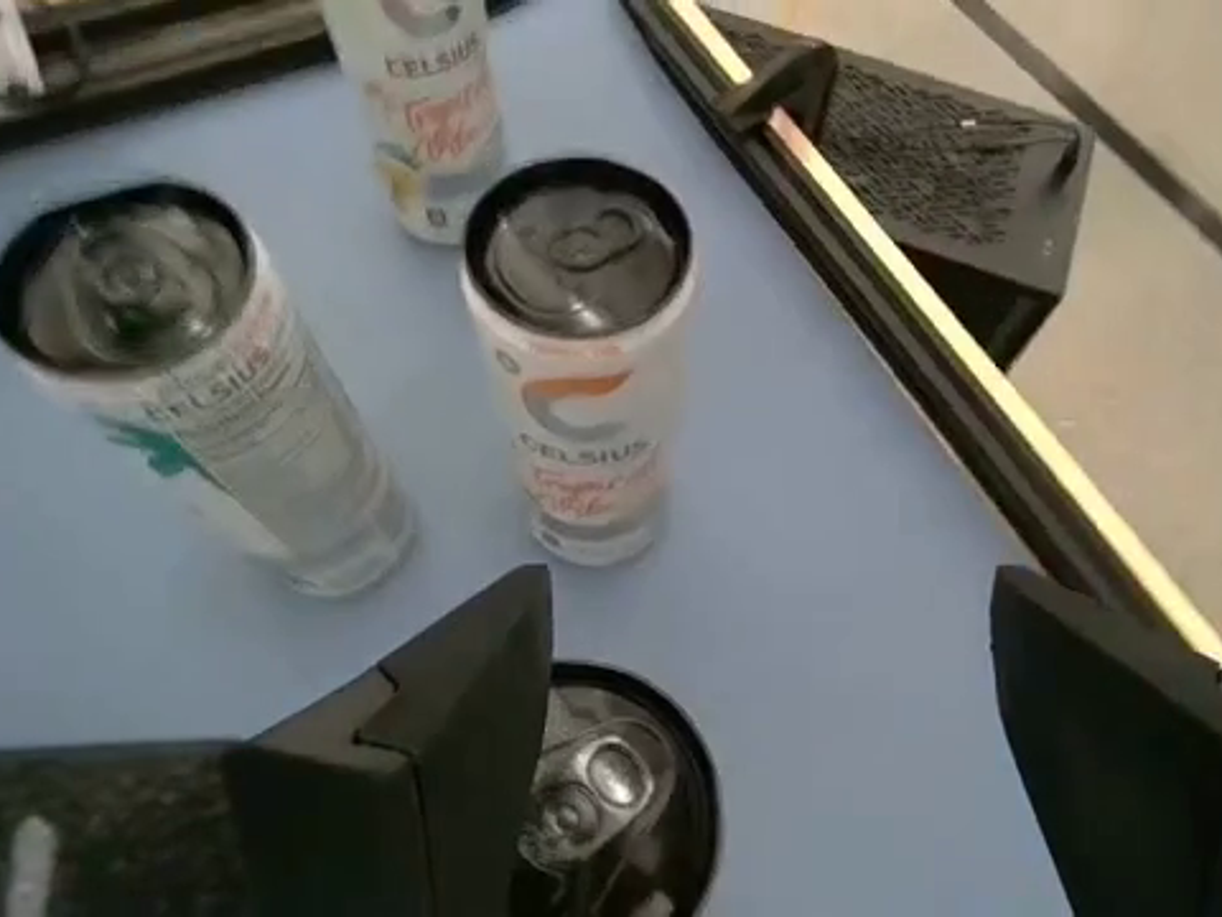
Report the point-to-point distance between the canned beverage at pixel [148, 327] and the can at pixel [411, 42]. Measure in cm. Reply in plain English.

Straight line: 16.1 centimeters.

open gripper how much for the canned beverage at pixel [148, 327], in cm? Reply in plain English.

Best guess: 5.0 centimeters.

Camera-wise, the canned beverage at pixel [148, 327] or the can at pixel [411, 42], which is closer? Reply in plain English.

That would be the canned beverage.

